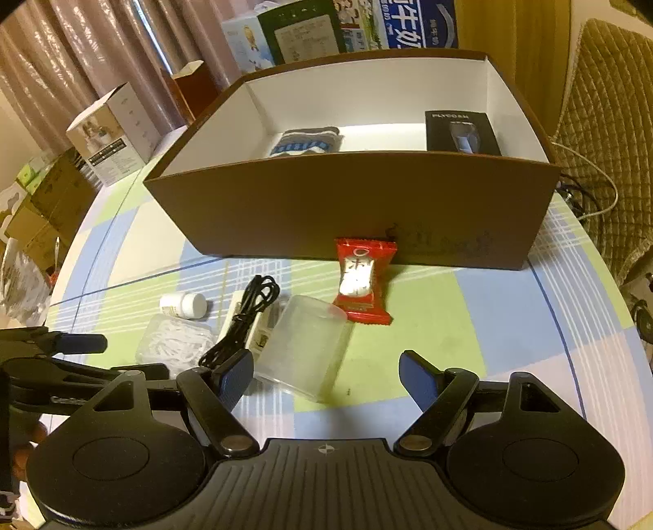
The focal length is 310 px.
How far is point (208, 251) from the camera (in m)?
0.325
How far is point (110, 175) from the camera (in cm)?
53.0
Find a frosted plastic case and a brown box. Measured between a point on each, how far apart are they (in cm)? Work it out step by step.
Frosted plastic case: at (302, 347), depth ~ 22.5 cm
Brown box: at (359, 208), depth ~ 21.6 cm
Difference in the image plane ~ 11.1 cm
Depth difference = 22.5 - 21.6 = 0.9 cm
Total distance = sqrt(difference in the image plane**2 + depth difference**2) = sqrt(11.1**2 + 0.9**2) = 11.1 cm
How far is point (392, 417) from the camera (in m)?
0.198
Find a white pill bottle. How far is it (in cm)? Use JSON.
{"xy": [183, 305], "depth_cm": 27.3}
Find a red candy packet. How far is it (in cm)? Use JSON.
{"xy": [361, 281], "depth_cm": 23.3}
